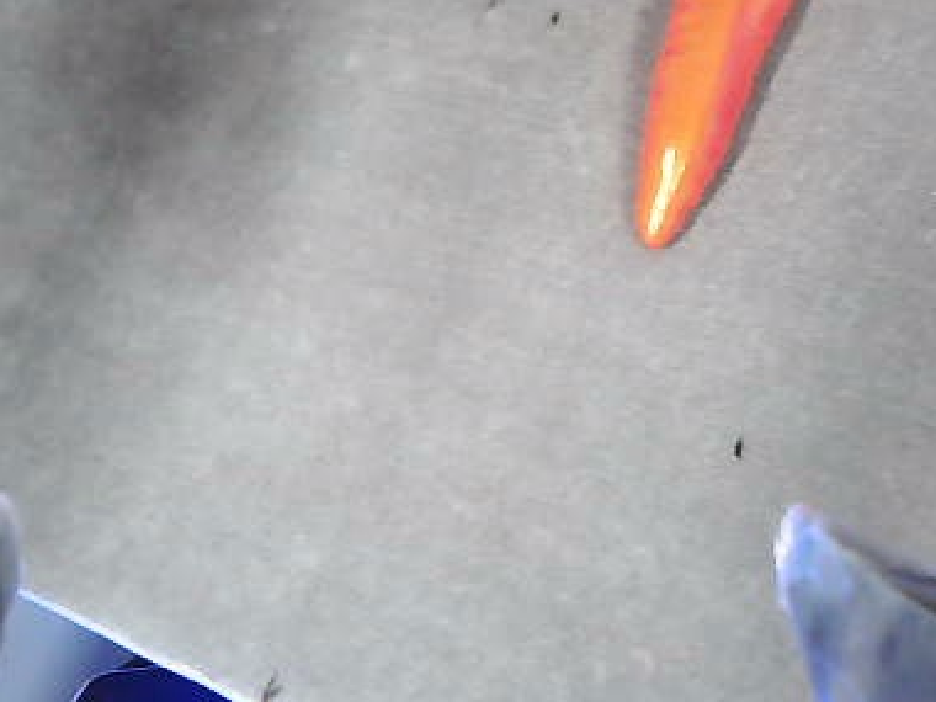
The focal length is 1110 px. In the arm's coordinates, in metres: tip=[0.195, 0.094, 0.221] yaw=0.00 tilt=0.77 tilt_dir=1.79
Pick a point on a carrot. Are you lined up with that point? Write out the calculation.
Carrot: at (722, 18)
Spot straight below the gripper: (550, 674)
Error right in the picture ≈ 0.063 m
Error up in the picture ≈ 0.191 m
Picture right, in the arm's axes = (cos(yaw), sin(yaw)) = (cos(0.00), sin(0.00)) = (1.000, 0.000)
Picture up, in the arm's axes = (-sin(yaw), cos(yaw)) = (0.000, 1.000)
Move = error right × picture right + error up × picture up = 0.063 × (1.000, 0.000) + 0.191 × (0.000, 1.000) = (0.063, 0.191) m
Target = tip + move = (0.195, 0.094) + (0.063, 0.191) = (0.258, 0.285) m
Distance to move = √(0.063² + 0.191²) = 0.201 m
Lined up (within 0.02 m)? 0.201 ≥ 0.02, so no
